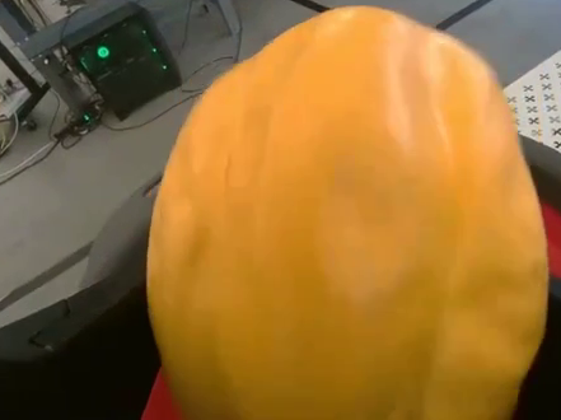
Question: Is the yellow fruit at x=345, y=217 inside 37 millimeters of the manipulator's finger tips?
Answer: No.

